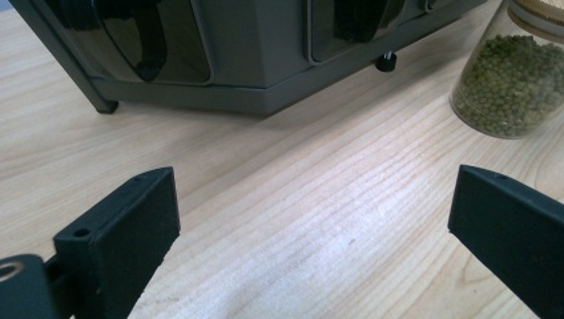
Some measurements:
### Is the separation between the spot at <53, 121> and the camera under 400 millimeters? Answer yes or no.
Yes

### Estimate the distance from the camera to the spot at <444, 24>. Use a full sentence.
By my estimate, the spot at <444, 24> is 303 millimeters from the camera.

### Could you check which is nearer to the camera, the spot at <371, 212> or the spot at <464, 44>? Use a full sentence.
In the depth comparison of the spot at <371, 212> and the spot at <464, 44>, the closer one is the spot at <371, 212>.

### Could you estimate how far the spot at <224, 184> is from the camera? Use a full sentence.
Along the camera's viewing axis, the spot at <224, 184> is 194 millimeters out.

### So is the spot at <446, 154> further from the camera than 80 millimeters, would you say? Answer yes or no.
Yes

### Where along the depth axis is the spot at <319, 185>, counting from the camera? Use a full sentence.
The camera sees the spot at <319, 185> at a depth of 192 millimeters.

